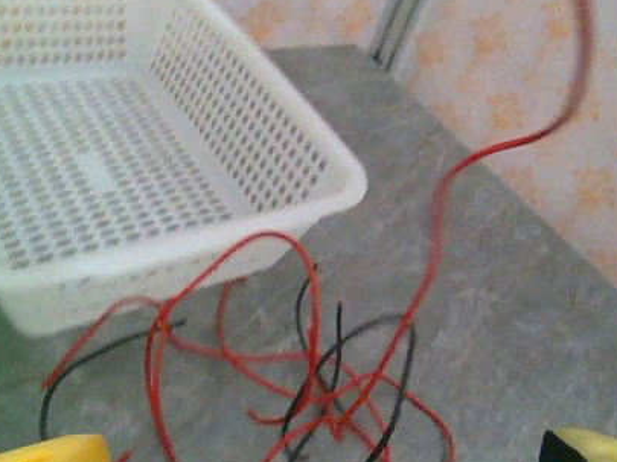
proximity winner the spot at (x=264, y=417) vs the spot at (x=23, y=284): The spot at (x=23, y=284)
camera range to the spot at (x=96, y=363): 37.5 cm
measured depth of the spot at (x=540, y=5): 66.2 cm
